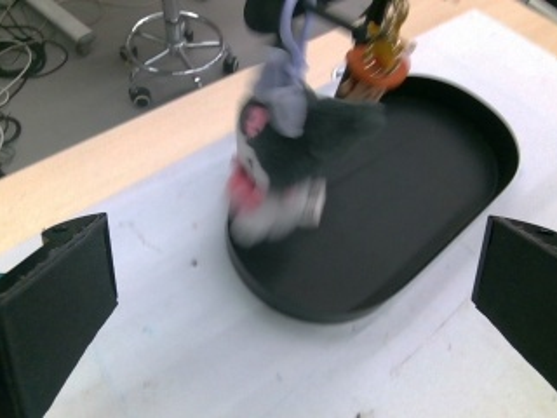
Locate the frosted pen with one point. Frosted pen not visible
